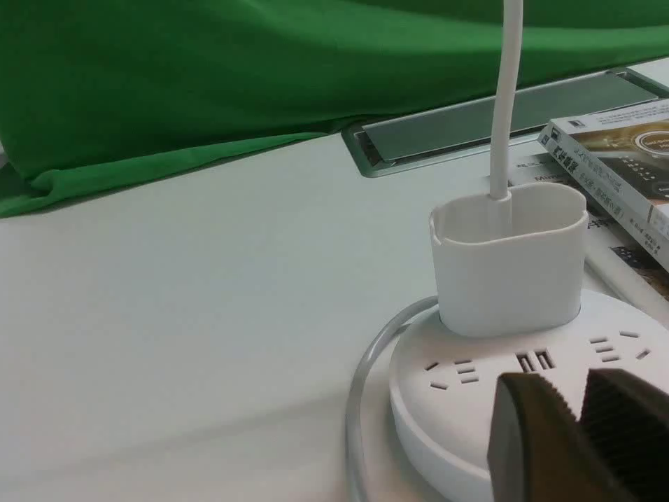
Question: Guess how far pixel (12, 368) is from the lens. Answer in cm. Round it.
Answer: 40 centimeters

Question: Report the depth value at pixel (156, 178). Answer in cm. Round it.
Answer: 60 centimeters

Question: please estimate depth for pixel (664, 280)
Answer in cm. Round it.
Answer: 36 centimeters

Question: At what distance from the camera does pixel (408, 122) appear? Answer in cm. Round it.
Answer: 61 centimeters

